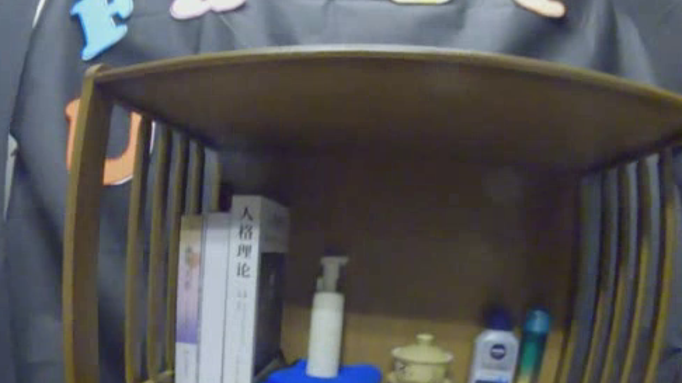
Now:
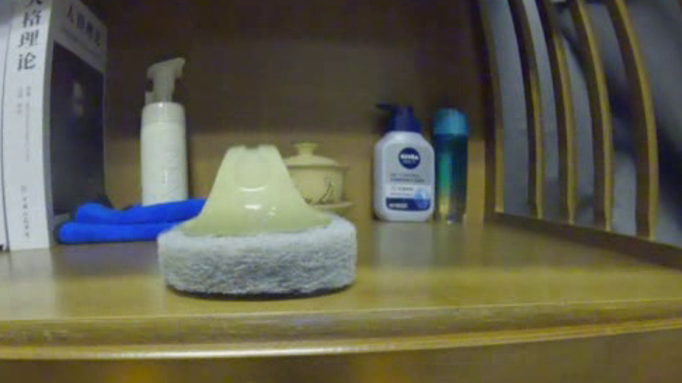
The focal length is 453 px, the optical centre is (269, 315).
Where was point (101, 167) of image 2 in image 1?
[280, 328]
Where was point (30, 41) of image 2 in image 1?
[245, 253]
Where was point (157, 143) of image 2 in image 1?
[322, 326]
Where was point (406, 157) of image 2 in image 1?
[495, 351]
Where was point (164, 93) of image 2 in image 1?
[331, 283]
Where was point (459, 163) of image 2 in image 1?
[538, 351]
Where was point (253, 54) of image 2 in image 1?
[401, 251]
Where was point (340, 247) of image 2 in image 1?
out of view
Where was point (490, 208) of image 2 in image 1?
out of view
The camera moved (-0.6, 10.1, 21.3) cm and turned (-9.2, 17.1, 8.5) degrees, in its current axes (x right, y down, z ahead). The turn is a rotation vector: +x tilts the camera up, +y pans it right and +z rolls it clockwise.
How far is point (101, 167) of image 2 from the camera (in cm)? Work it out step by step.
Same point in image 1: (280, 328)
Lens distortion: too large to triangulate
Depth ~ 42.7 cm
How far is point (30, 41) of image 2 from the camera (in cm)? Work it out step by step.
Same point in image 1: (245, 253)
Lens distortion: too large to triangulate
Depth ~ 24.8 cm
